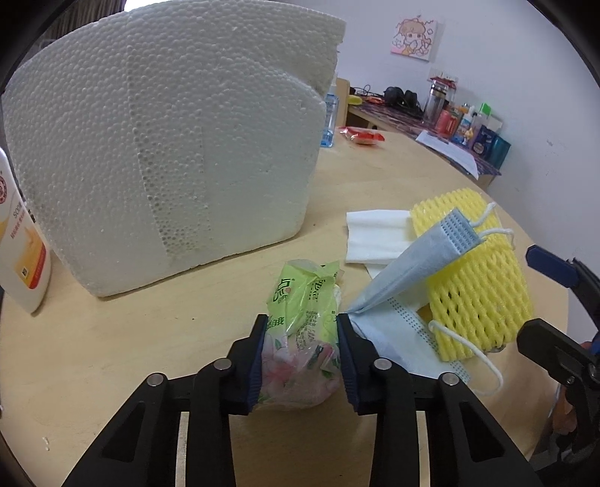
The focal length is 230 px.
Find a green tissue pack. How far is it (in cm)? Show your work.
Position in the image: (304, 330)
Endpoints: (266, 332), (337, 336)
Span in the image = √((337 − 266)² + (336 − 332)²) = 71 px
True span ≈ 3.2 cm
Depth = focal length × true span / span in the image = 230 × 3.2 / 71 = 10.4 cm
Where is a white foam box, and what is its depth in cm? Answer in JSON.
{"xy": [169, 150], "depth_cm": 7.9}
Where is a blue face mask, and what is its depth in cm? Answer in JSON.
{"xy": [409, 277], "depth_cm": 10.6}
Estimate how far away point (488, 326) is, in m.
0.093
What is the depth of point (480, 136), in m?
0.670
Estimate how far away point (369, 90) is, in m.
1.168
